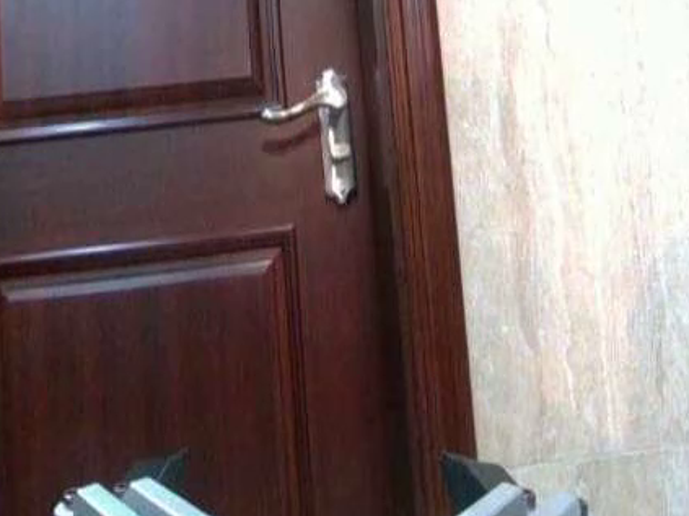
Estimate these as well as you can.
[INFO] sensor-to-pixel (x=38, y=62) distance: 70.7 centimetres
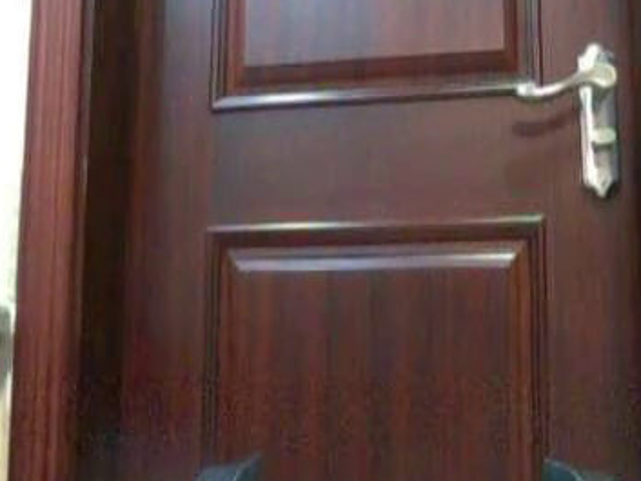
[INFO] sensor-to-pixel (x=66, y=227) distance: 72.4 centimetres
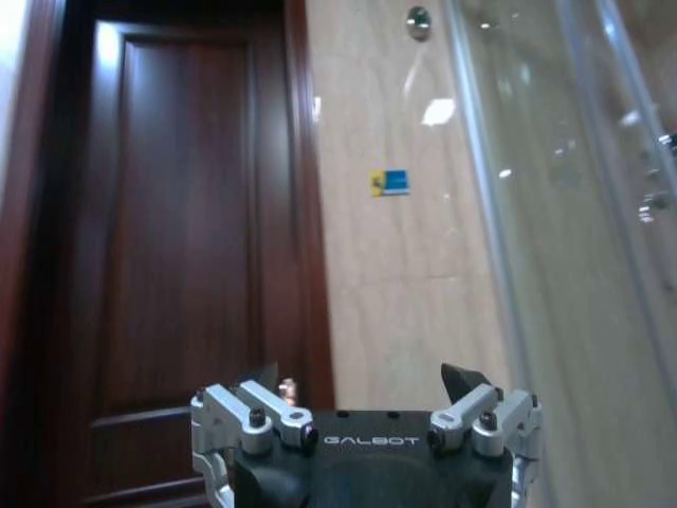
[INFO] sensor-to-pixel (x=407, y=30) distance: 120.9 centimetres
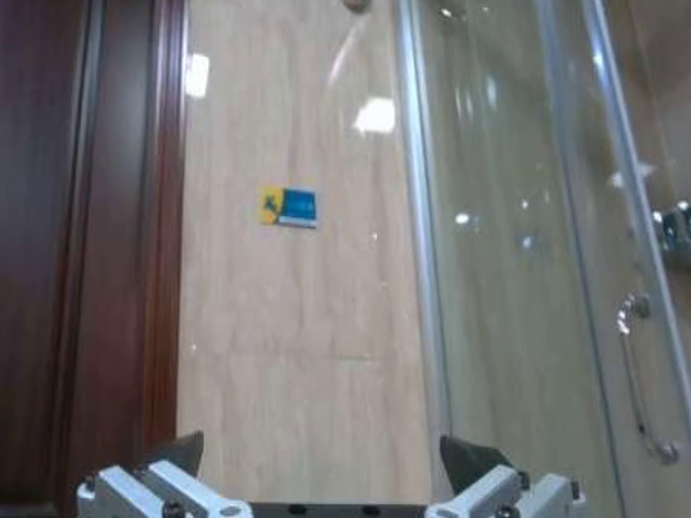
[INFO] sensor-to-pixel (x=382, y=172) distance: 113.6 centimetres
